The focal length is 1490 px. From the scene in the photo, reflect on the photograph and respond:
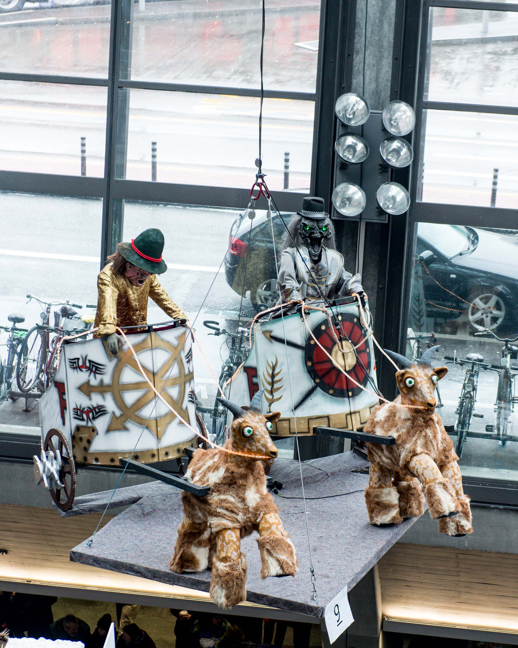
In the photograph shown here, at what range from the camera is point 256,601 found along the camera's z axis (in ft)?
20.2

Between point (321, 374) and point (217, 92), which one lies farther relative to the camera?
point (217, 92)

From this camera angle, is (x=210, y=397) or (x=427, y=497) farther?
(x=210, y=397)

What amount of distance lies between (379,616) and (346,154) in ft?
11.0

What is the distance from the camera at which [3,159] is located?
502 inches

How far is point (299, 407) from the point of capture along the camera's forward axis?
29.1 feet

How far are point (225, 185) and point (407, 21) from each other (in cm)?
203

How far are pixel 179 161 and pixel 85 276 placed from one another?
4.23ft

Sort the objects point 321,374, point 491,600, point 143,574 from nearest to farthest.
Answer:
point 143,574 → point 321,374 → point 491,600

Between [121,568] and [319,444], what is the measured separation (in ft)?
19.0

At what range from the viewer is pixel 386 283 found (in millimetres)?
12187

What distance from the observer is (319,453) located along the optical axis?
12.3 m

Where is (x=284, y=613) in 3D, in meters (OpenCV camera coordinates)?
(0.19, 2.14, 11.00)

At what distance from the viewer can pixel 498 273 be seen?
40.1 ft

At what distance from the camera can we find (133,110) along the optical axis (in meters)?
12.5

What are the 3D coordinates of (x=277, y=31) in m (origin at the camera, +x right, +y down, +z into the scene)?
(0.15, -2.41, 12.30)

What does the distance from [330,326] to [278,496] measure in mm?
1062

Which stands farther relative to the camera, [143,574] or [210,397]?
[210,397]

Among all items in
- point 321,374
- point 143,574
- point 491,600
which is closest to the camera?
point 143,574

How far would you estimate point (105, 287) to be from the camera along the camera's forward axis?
8.14 m

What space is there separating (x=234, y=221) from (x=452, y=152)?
1.88 m

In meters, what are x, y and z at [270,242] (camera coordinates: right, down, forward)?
(0.09, -0.68, 12.52)

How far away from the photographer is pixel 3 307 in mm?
12961
